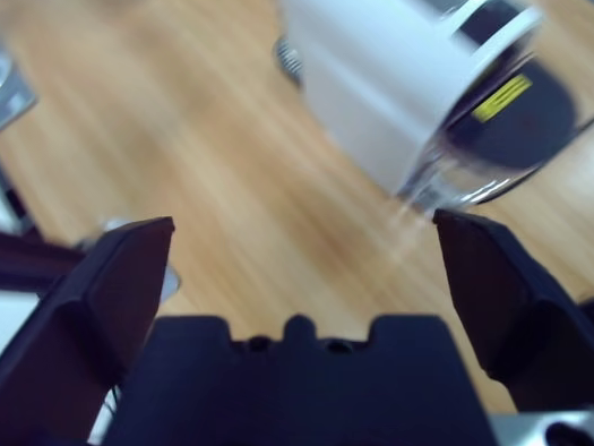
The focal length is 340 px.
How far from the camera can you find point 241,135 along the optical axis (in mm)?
462

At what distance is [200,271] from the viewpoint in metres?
0.415

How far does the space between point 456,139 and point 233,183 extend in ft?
0.908

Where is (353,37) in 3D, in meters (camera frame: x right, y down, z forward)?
(0.045, -0.148, 0.274)

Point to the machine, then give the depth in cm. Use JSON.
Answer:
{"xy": [402, 75], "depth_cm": 25.8}

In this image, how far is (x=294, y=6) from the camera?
314 millimetres

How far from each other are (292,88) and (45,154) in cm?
36.1

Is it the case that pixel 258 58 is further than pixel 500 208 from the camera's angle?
Yes

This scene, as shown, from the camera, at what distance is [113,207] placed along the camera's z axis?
0.447m

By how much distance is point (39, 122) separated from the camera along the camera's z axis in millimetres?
493

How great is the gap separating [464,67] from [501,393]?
0.333 meters

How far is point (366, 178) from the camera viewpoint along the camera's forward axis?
1.415ft

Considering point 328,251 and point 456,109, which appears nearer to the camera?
point 456,109

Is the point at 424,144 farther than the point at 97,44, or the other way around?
the point at 97,44

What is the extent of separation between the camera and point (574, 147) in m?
0.420

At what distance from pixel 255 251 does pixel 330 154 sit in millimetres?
161

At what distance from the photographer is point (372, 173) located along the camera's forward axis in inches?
16.24

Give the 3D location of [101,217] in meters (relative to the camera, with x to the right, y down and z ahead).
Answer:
(-0.258, -0.007, 0.444)
